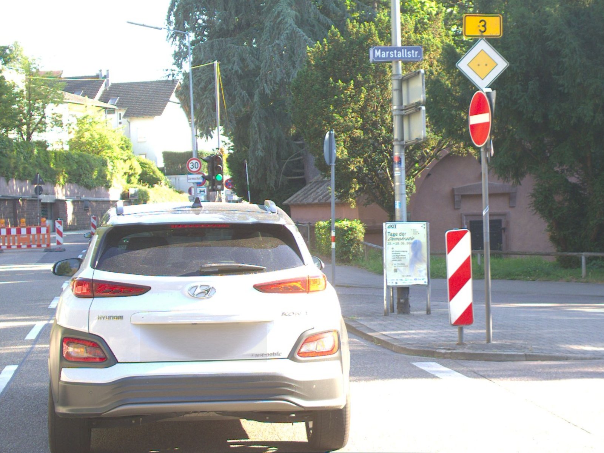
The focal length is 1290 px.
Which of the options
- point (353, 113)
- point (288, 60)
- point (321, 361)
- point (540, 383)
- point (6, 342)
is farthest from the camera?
point (288, 60)

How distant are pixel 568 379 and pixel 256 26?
4552 cm

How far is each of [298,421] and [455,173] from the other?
34.6 metres

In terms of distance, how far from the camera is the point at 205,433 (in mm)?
7816

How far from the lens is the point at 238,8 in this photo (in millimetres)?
60140

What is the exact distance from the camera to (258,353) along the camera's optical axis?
22.7ft

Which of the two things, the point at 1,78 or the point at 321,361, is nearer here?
the point at 321,361

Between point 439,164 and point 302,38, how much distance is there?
14731 millimetres

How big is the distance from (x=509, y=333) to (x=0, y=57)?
5787 cm

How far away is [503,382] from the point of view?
37.5ft

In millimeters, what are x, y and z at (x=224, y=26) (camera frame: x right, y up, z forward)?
(-3576, 9186, 59945)

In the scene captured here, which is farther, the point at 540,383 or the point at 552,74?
the point at 552,74

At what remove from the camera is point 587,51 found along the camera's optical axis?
2657cm

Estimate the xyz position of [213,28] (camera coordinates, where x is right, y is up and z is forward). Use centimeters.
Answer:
(-386, 863, 5668)

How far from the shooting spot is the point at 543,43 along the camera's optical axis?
27632 mm

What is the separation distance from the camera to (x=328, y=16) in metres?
53.2

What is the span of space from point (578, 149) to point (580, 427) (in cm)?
1995

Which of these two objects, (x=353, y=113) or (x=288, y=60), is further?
(x=288, y=60)

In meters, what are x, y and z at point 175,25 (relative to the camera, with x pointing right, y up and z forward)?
(-5.70, 8.99, 58.30)

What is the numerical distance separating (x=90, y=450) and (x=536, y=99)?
70.0 ft

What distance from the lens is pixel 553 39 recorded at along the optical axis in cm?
2758

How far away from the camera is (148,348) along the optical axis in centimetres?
697

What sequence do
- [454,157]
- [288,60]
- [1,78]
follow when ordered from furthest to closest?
[1,78] → [288,60] → [454,157]
